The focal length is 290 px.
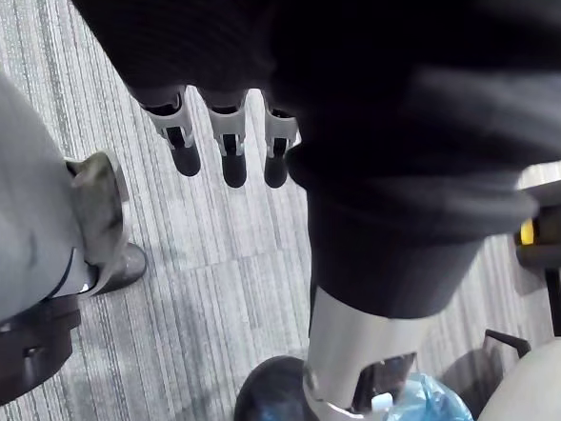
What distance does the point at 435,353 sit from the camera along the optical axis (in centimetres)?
67.2

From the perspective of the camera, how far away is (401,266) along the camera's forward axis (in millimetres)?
61

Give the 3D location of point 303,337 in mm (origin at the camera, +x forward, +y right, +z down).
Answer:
(510, 41, 232)

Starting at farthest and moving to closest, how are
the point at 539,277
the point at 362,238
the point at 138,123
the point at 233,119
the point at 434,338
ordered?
1. the point at 539,277
2. the point at 434,338
3. the point at 138,123
4. the point at 233,119
5. the point at 362,238

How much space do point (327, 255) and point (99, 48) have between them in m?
0.513

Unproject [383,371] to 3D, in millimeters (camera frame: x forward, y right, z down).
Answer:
(76, 28, 44)

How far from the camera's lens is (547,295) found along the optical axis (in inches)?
41.01

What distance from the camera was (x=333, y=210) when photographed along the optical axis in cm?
6.2

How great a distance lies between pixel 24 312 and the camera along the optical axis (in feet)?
0.477

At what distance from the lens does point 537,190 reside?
993 mm

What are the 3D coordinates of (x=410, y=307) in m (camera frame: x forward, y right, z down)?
(0.066, 0.031, 0.023)

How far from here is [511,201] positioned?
5.5 centimetres

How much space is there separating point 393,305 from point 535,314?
1.296 meters

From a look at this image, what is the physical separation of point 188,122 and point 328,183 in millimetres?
102

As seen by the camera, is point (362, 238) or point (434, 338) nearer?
point (362, 238)

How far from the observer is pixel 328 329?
0.077 m

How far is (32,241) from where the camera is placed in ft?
0.483

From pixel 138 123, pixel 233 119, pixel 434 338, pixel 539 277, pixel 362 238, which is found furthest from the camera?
pixel 539 277

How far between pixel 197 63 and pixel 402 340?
8.4 centimetres

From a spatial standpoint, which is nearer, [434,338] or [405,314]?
[405,314]

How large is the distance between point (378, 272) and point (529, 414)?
0.671m

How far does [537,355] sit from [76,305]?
2.890ft

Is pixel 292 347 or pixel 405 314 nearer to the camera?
pixel 405 314
